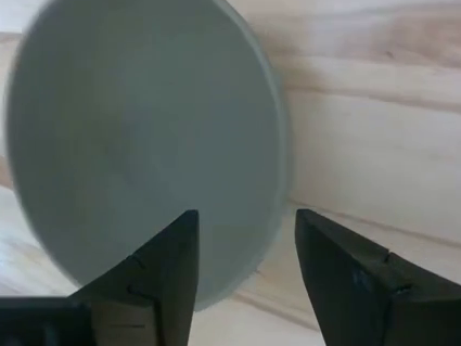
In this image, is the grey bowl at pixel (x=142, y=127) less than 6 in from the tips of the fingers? Yes
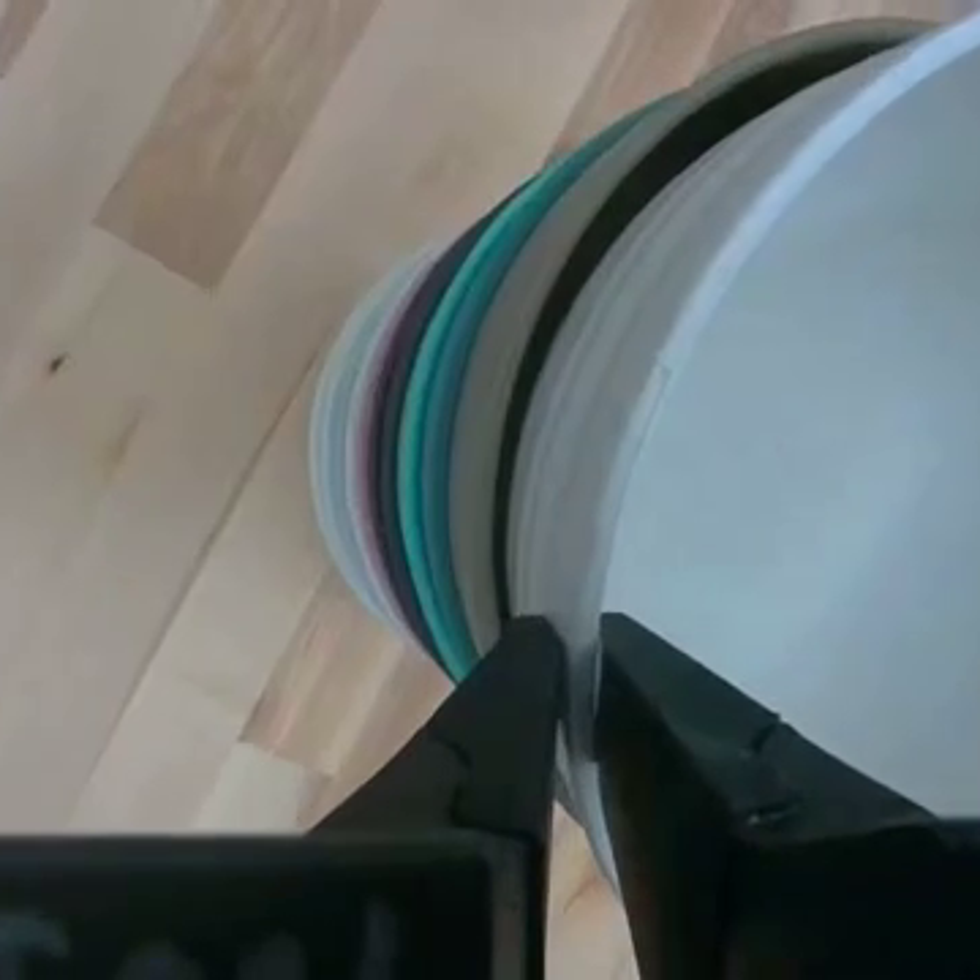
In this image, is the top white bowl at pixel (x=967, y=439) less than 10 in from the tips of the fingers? Yes
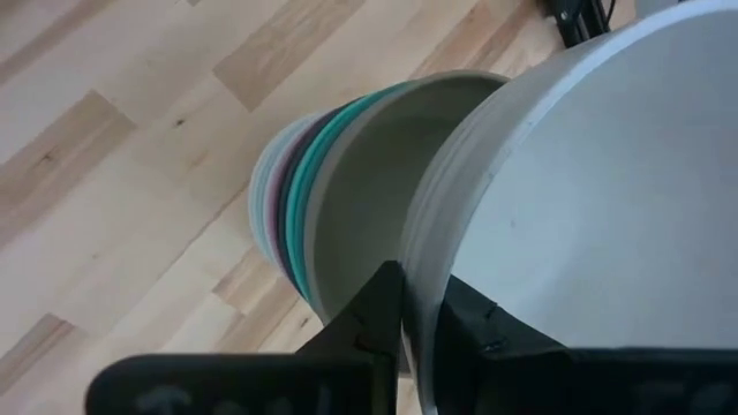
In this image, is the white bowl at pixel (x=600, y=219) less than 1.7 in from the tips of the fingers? No
